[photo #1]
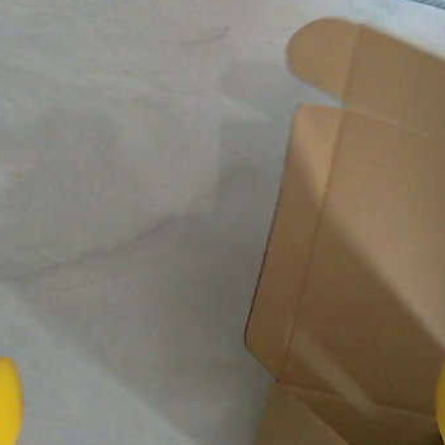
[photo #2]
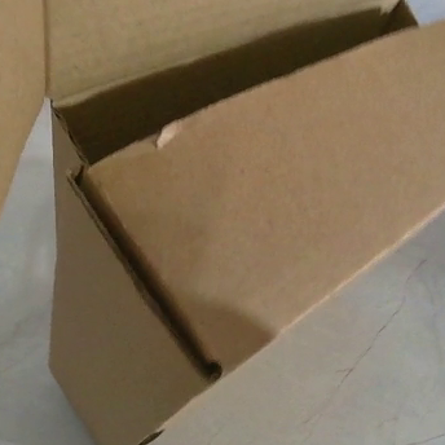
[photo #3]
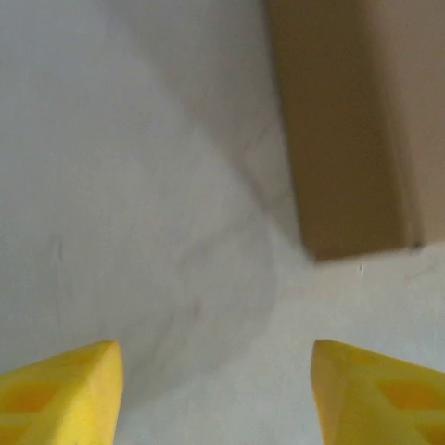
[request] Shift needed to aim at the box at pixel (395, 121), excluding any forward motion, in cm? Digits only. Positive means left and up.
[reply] (-5.9, 5.1)
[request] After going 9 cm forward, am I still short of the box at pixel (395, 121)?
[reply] no
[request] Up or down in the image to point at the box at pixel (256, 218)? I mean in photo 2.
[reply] up
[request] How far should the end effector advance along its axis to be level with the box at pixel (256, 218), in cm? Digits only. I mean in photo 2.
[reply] 2.5
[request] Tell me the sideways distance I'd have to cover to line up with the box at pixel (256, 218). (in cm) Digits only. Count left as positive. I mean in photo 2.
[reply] -0.6
